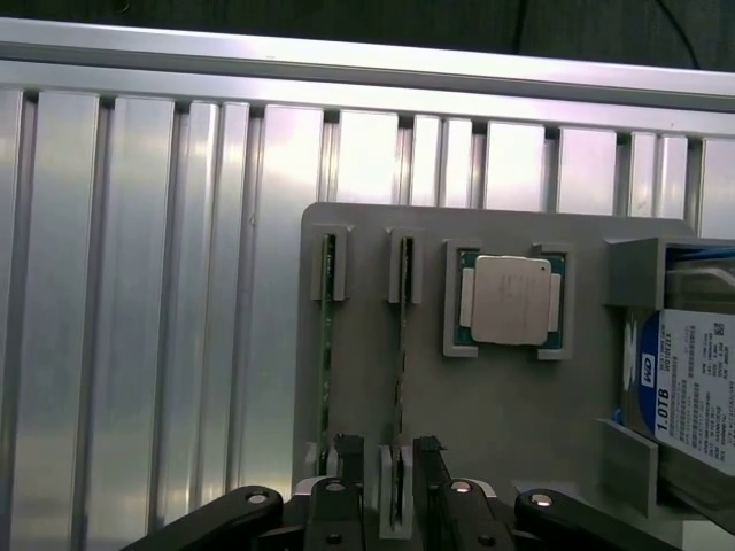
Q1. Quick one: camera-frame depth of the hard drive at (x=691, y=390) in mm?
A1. Around 183 millimeters.

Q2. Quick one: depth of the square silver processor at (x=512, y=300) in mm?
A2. Around 220 millimeters.

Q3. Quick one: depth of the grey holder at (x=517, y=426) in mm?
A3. Around 234 millimeters.

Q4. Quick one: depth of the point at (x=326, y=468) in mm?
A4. Around 213 millimeters.

